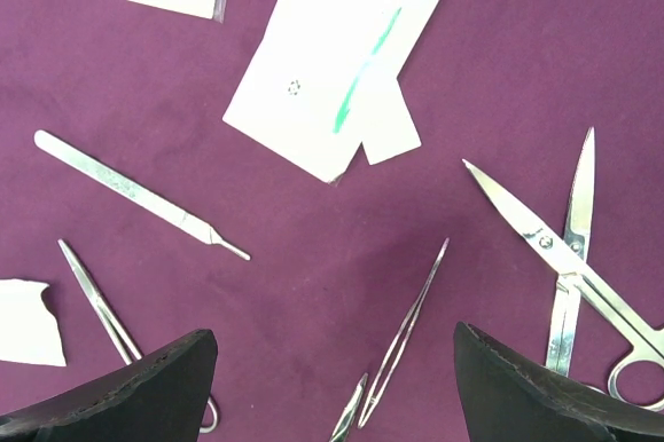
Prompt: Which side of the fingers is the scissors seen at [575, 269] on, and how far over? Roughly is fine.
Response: Right by 99 mm

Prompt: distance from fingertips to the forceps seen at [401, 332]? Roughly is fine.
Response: 65 mm

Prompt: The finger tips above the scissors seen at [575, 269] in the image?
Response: No

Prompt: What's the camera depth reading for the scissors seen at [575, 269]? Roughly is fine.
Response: 187 mm

